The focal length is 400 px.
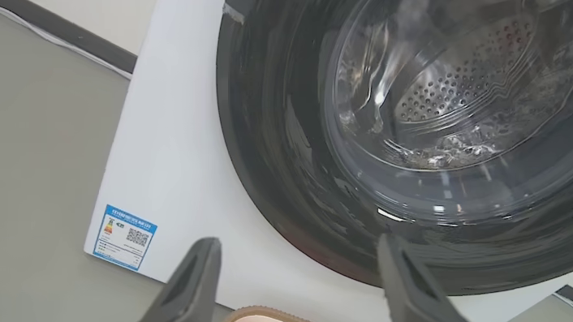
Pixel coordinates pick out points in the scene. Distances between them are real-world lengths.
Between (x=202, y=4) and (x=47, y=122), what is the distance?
21.82 inches

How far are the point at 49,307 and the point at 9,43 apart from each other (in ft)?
2.116

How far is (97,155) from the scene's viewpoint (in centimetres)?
76.6

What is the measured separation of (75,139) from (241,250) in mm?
438

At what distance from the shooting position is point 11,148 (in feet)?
2.277

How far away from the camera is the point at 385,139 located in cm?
46.1

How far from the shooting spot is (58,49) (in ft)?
3.107

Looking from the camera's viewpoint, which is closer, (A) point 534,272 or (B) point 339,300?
(A) point 534,272

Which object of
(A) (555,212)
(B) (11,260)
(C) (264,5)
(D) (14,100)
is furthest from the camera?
(D) (14,100)

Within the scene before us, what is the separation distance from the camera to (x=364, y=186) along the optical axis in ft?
1.538

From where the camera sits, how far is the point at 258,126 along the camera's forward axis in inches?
16.35

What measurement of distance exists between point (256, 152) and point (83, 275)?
360mm

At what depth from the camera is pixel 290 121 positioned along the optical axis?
0.421 meters

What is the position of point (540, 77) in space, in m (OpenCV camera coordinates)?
(0.266, -0.088, 0.405)

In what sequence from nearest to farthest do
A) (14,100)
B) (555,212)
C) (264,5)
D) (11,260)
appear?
(264,5), (555,212), (11,260), (14,100)

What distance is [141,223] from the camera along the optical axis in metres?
0.544

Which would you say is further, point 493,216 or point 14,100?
point 14,100

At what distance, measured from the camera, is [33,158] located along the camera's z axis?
0.698 metres

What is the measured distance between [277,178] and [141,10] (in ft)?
2.273

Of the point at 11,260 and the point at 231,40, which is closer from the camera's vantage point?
the point at 231,40

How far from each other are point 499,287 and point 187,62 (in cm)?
44.6

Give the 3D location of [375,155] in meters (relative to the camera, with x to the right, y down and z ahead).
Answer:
(0.104, -0.006, 0.466)

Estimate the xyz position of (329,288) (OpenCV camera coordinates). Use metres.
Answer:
(0.062, 0.188, 0.568)
